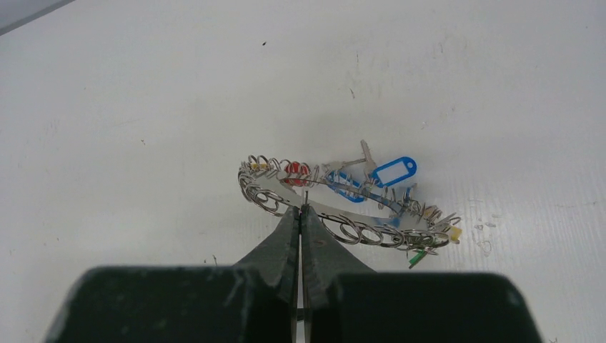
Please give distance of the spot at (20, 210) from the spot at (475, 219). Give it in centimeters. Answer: 73.3 cm
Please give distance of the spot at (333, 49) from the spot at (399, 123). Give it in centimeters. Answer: 11.6 cm
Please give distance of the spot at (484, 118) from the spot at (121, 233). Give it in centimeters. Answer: 49.5 cm
